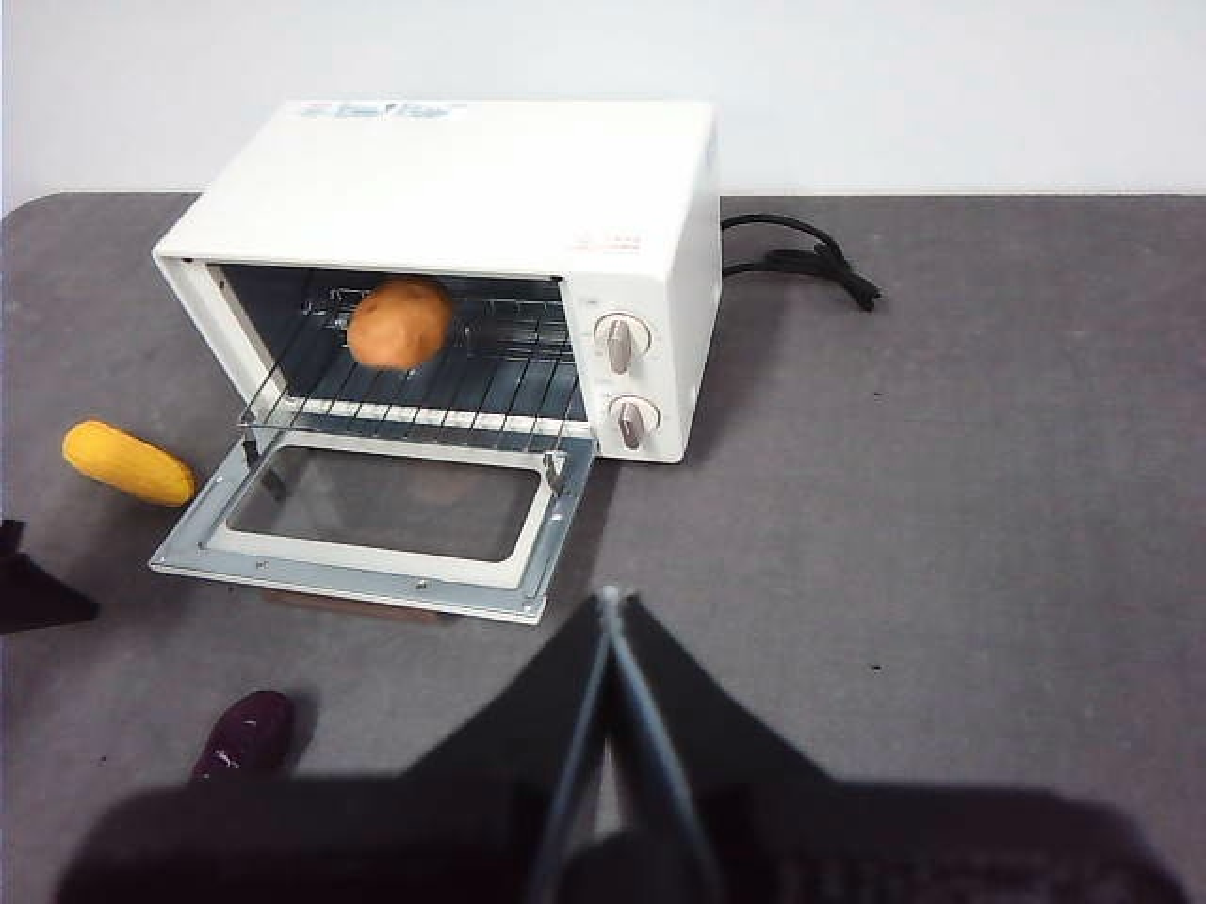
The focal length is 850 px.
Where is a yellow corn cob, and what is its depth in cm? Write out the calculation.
Location: (110, 456)
Edge pixels: (118, 488), (141, 438)
Span in pixels = sqrt((141 - 118)^2 + (488 - 438)^2) = 55 px
Physical span ≈ 4.2 cm
Depth = focal length * physical span / span in pixels = 850 * 4.2 / 55 = 64.9 cm
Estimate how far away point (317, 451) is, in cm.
71.4
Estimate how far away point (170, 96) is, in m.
0.914
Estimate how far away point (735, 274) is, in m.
0.815
